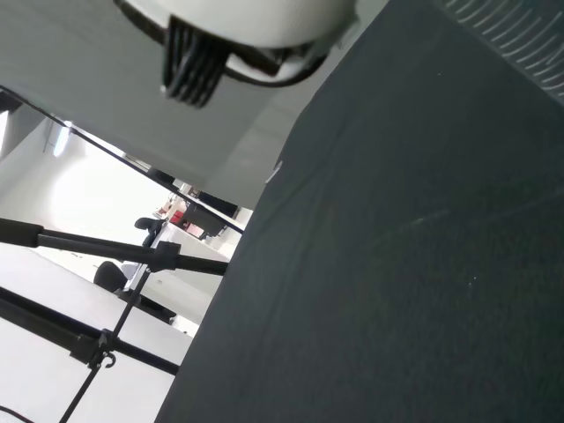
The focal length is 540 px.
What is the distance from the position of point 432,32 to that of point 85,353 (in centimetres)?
60.6

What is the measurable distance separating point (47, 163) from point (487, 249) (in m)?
6.088

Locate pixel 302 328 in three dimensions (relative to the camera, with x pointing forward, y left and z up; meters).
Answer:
(0.322, -0.011, -0.070)

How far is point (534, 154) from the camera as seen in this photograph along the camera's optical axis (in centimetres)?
21.0

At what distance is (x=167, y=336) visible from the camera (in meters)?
2.073

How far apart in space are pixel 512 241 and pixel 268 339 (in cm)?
21.3

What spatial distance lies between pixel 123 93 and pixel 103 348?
1.089m

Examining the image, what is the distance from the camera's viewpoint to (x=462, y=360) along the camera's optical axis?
0.179 m

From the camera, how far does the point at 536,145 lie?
212 millimetres

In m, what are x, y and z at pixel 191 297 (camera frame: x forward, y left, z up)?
(2.539, 0.437, -0.402)

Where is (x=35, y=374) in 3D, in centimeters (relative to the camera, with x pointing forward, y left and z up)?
(155.7, 71.2, -46.4)

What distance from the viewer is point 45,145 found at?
5.650 meters

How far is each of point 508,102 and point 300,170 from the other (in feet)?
1.186

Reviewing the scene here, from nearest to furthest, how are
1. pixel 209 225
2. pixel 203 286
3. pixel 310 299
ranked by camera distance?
pixel 310 299
pixel 203 286
pixel 209 225

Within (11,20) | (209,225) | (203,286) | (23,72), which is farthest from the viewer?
(209,225)

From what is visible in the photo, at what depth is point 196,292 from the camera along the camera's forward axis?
2526mm

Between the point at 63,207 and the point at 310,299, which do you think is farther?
the point at 63,207

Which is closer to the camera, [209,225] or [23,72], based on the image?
[23,72]

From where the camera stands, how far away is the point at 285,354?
323mm

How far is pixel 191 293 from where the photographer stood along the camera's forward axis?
252.7 cm

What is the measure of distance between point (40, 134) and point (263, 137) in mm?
4591

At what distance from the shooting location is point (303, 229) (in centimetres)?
44.6

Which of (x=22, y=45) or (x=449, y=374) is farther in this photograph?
(x=22, y=45)
